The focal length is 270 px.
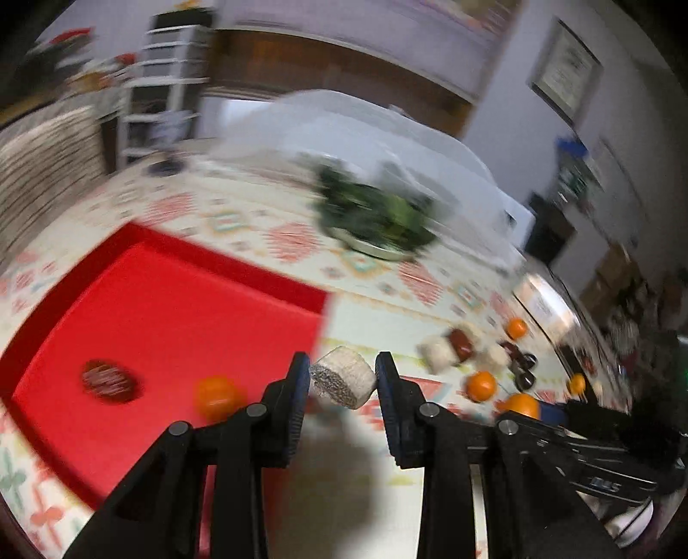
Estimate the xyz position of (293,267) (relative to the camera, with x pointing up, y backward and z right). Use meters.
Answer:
(0.026, -0.296, -0.057)

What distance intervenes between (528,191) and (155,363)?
200.0 cm

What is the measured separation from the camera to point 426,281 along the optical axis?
37.5 cm

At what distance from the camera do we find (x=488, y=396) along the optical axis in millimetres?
227

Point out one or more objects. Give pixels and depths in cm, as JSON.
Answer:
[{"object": "red tray", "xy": [171, 310], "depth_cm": 19.6}, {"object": "pale cylindrical chunk", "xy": [342, 382], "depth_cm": 10.6}]

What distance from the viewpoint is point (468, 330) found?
286mm

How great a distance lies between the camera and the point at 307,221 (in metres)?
0.380

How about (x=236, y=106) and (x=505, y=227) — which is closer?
(x=505, y=227)

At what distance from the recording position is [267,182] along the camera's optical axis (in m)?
0.434

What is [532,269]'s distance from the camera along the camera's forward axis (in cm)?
67.3

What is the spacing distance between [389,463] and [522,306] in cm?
44.2

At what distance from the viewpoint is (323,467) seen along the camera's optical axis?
154 mm

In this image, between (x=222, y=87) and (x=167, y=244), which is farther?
(x=222, y=87)

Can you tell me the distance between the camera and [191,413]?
0.145 metres

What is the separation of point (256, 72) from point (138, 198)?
1.393 m

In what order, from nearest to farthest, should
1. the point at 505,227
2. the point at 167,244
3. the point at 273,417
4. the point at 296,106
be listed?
the point at 273,417
the point at 167,244
the point at 296,106
the point at 505,227

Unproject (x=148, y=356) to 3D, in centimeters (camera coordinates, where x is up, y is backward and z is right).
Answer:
(-5.1, -15.8, -15.0)

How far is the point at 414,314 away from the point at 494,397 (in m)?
0.143
